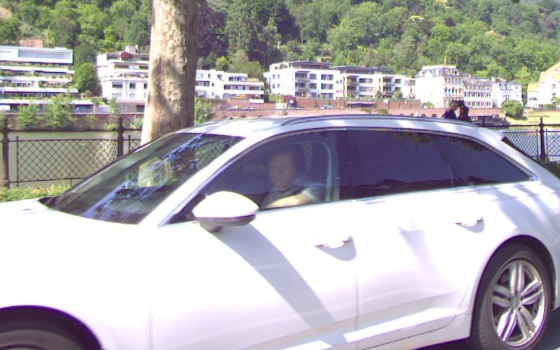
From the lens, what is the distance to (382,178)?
154 inches

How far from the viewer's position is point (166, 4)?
7.89 meters

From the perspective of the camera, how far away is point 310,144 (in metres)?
3.38

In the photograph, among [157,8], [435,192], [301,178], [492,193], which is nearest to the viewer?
[301,178]

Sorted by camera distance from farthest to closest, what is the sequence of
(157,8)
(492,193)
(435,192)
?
(157,8) > (492,193) > (435,192)

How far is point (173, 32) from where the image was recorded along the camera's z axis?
7956 millimetres

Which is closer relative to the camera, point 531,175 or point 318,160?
point 318,160

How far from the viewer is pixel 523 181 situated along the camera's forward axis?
13.8ft

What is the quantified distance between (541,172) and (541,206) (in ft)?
0.79

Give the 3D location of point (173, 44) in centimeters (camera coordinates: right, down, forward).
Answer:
(-138, -160, 798)

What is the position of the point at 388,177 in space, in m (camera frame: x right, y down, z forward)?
(0.66, 0.01, 3.91)

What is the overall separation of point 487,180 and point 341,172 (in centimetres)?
90

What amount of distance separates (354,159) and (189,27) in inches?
188

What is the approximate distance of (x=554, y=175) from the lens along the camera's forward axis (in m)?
4.47

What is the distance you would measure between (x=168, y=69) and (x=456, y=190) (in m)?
5.09

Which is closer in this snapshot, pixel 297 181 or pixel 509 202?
pixel 297 181

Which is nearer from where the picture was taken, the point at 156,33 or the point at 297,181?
the point at 297,181

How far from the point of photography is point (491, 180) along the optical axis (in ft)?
13.0

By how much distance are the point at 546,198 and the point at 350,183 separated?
1.31 m

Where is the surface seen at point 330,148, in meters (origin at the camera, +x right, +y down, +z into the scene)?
(0.28, -0.14, 3.49)

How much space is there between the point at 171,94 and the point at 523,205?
516cm

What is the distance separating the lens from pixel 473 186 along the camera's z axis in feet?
12.7

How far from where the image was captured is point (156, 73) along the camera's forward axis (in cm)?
802
